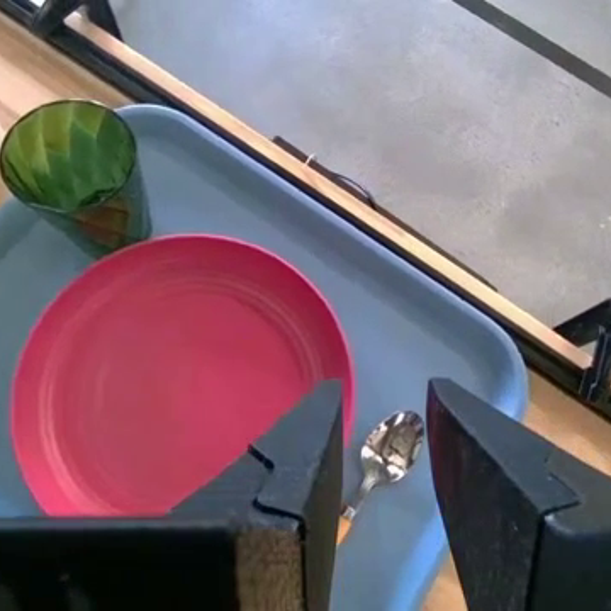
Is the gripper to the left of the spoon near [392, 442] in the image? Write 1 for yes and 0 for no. 1
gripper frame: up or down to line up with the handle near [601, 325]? You'd move down.
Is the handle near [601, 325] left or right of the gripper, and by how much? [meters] Around 0.223 meters right.
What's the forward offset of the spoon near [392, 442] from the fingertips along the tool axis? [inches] Still 10.7 inches.
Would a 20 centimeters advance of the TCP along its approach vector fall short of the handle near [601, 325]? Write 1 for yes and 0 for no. 1
